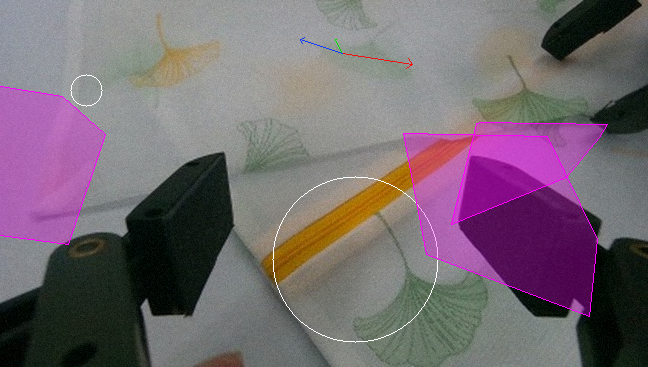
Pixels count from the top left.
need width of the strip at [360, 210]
0.013m
